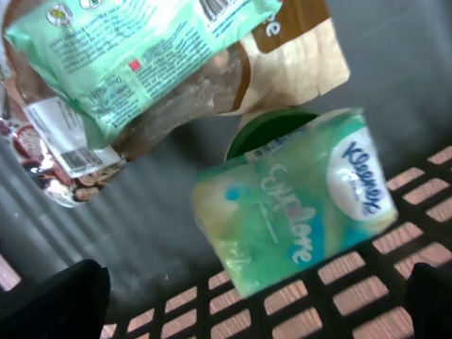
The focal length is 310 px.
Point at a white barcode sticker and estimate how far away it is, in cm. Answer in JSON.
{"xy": [56, 121], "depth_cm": 17.7}
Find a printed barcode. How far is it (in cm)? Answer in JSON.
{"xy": [81, 159], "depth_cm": 18.6}
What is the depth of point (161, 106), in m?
0.178
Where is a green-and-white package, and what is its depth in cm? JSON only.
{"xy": [294, 201], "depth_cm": 11.9}
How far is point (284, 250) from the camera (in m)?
0.122
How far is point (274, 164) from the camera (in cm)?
11.7
